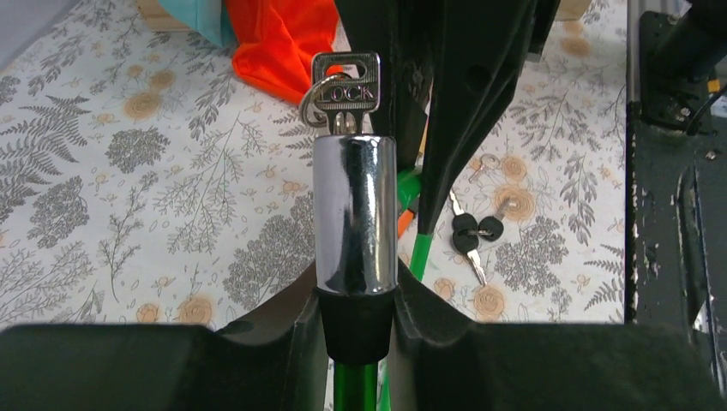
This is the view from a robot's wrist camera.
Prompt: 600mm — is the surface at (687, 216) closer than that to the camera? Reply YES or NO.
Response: YES

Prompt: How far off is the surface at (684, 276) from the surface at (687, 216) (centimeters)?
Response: My estimate is 6.7cm.

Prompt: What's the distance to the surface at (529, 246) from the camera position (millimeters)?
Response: 343mm from the camera.

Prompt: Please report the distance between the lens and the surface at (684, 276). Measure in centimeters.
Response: It's about 33.2cm away.

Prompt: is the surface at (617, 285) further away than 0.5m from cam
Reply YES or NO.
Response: NO

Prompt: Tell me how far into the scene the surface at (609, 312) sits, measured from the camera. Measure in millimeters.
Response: The surface at (609, 312) sits about 317mm away.

